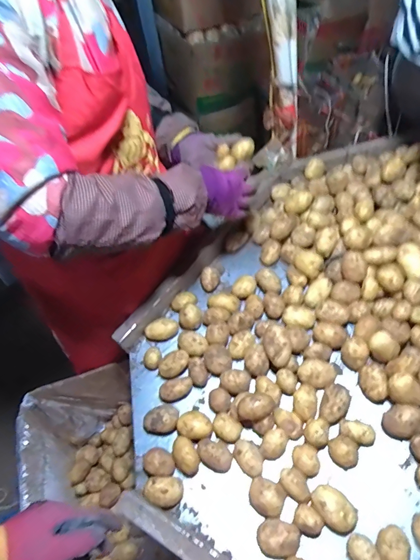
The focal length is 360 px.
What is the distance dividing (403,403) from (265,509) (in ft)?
0.850

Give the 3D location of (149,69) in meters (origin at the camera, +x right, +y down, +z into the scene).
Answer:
(-0.235, -0.814, 1.401)

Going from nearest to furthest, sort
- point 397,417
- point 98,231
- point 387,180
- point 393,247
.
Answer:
point 98,231 < point 397,417 < point 393,247 < point 387,180

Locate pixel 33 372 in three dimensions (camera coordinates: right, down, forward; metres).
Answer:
(-0.851, 0.443, 1.747)

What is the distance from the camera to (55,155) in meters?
0.433

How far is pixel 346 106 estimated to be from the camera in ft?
4.335

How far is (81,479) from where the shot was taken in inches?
32.77

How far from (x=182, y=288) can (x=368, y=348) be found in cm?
36.2

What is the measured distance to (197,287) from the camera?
0.759m

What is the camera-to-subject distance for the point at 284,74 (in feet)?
2.331

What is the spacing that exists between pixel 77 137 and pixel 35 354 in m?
1.595

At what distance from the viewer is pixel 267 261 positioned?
0.760 metres

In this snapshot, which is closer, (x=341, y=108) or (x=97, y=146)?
(x=97, y=146)

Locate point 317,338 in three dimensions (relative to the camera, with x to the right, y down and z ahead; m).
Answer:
(0.187, 0.103, 0.634)

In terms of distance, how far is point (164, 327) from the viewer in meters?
0.689

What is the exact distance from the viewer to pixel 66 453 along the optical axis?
3.041 ft

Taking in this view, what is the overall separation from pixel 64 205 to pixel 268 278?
1.366 ft

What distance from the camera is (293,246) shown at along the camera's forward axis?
29.50 inches

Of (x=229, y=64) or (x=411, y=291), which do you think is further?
(x=229, y=64)

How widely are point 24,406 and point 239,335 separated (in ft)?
1.548

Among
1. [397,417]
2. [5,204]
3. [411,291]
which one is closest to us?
[5,204]

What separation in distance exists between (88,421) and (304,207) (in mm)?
704

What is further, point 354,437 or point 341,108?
point 341,108
